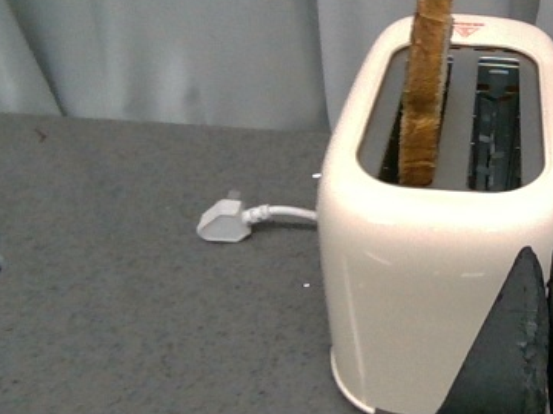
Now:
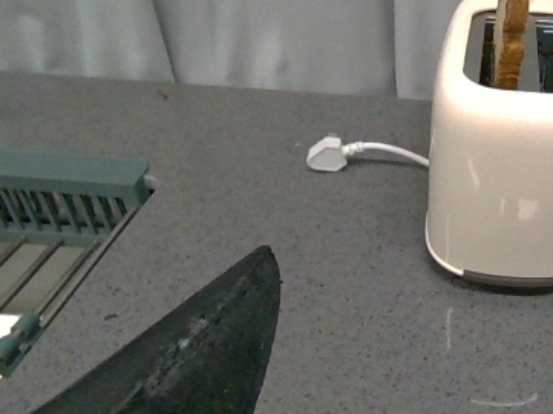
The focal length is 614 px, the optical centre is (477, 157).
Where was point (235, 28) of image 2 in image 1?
[127, 50]
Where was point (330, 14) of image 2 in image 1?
[240, 34]
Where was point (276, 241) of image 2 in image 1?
[140, 353]
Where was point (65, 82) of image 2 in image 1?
out of view
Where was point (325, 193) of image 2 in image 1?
[217, 276]
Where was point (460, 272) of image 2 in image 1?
[371, 410]
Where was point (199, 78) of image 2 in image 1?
[90, 110]
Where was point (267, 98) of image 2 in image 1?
[170, 136]
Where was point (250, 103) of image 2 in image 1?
[148, 143]
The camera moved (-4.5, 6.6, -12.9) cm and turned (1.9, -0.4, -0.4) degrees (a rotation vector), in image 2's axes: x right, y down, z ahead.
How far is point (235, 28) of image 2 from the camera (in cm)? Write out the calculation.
In image 1: (127, 50)
Lens distortion: small
Without the rotation = (127, 50) rotated by (-1.9, 0.4, 0.4) degrees = (135, 69)
Disparity in x = 135 - 235 = -100 px
Pixels from centre = 135 - 477 = -342 px
Depth = (focal length * move right - pixels from centre * move ahead) / disparity = (614 * (-4.5) - (-342) * (-12.9)) / (-100) = (-2763 - 4411.8) / (-100) = -7174.8 / (-100) = 71.7 cm
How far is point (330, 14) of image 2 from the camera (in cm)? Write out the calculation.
In image 1: (240, 34)
Lens distortion: small
Without the rotation = (240, 34) rotated by (-1.9, 0.4, 0.4) degrees = (247, 54)
Disparity in x = 247 - 330 = -83 px
Pixels from centre = 247 - 477 = -230 px
Depth = (focal length * move right - pixels from centre * move ahead) / disparity = (614 * (-4.5) - (-230) * (-12.9)) / (-83) = (-2763 - 2967) / (-83) = -5730 / (-83) = 69.0 cm
